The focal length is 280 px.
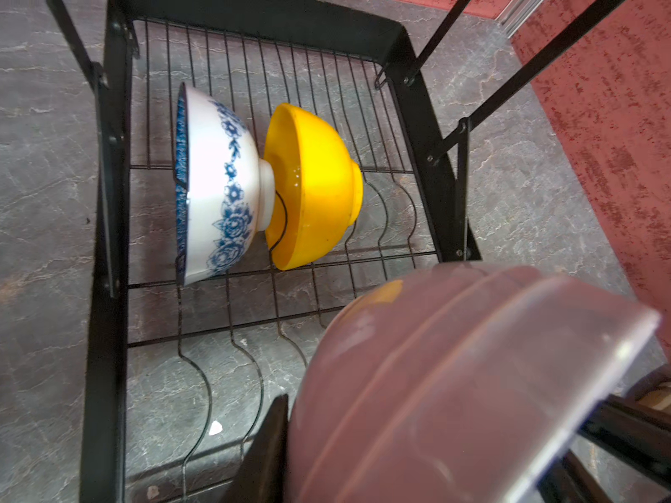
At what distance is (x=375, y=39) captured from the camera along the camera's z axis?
32.5 centimetres

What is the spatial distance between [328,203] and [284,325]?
119 millimetres

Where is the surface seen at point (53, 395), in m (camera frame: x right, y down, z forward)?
(-0.186, 0.088, 0.178)

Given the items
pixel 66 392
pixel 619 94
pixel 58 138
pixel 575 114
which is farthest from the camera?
pixel 575 114

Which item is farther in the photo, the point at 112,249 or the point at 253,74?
the point at 253,74

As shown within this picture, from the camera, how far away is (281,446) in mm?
74

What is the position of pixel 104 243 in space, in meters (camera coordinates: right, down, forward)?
(-0.128, -0.004, 0.150)

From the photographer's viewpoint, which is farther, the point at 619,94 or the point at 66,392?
the point at 619,94

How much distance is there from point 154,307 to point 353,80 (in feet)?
1.078

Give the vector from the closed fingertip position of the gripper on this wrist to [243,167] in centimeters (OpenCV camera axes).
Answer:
(-4.6, -9.4, 5.9)

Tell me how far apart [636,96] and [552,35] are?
184 mm

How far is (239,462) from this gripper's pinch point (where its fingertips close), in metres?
0.158

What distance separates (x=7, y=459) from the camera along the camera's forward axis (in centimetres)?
16.3

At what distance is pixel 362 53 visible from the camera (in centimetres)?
33.9

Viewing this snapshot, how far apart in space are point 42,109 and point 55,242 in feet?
0.370

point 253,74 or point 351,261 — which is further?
point 253,74

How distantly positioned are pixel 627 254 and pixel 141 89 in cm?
74.1

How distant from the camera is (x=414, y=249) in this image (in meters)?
0.322

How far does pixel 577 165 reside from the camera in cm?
54.9

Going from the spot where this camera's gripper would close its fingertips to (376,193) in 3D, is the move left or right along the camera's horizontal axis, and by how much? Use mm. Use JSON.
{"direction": "right", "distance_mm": 51}

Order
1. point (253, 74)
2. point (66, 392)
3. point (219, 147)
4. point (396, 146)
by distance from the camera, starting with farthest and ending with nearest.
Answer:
1. point (396, 146)
2. point (253, 74)
3. point (66, 392)
4. point (219, 147)

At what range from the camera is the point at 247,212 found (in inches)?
6.27

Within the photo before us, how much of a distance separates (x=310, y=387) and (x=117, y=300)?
0.481ft

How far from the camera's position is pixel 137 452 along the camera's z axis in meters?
0.185

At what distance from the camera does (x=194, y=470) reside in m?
0.193

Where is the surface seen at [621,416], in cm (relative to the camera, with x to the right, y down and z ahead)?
(9.5, 5.1, 9.9)

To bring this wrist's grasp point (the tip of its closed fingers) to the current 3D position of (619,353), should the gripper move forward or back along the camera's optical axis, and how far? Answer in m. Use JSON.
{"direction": "back", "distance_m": 0.041}
